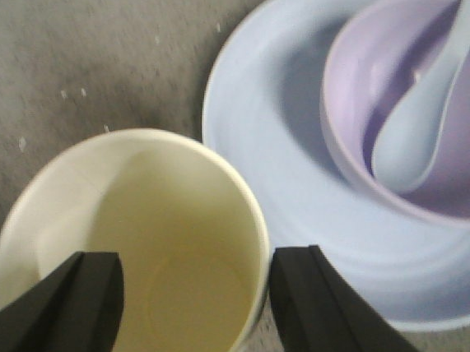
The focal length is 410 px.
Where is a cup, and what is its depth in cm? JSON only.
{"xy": [146, 195], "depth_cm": 15.5}
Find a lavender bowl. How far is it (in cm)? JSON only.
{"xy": [390, 43], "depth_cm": 26.2}
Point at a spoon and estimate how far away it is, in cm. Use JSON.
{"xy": [407, 143], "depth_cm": 25.8}
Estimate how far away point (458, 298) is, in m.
0.23
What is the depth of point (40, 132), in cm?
28.6
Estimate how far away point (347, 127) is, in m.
0.26
